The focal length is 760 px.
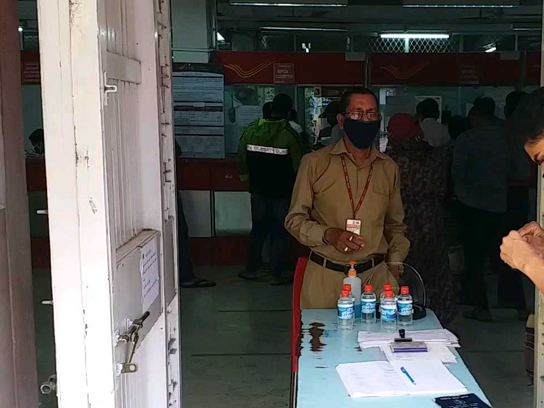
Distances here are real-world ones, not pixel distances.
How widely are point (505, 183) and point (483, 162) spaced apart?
24 centimetres

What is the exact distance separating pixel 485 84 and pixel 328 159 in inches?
240

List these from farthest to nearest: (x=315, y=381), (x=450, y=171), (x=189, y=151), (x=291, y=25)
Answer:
(x=291, y=25)
(x=189, y=151)
(x=450, y=171)
(x=315, y=381)

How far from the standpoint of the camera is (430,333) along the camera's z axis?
2761mm

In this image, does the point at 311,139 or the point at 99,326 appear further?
the point at 311,139

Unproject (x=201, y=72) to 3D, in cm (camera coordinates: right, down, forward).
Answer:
(-79, -149, 878)

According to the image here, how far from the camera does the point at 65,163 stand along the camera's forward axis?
1.88m

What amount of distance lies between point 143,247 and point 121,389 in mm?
457

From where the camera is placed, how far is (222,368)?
500cm

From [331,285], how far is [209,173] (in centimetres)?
514

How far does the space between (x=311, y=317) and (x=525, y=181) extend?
3.77 m

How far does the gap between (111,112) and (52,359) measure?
325 centimetres

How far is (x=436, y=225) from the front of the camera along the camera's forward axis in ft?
16.8

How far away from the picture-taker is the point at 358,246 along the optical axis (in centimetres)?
317

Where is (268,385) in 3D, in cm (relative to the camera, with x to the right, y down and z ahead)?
(-2, 111, 464)

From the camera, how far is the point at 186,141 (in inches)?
348

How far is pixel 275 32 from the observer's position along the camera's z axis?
12.5m

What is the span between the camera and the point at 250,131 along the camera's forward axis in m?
7.11

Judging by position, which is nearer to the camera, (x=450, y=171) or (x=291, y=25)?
(x=450, y=171)

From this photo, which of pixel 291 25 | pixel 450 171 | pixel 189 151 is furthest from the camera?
pixel 291 25

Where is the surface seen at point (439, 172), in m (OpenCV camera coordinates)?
(1.13, -0.22, 5.05)

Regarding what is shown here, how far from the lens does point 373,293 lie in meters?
3.03

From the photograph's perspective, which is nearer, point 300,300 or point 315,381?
point 315,381
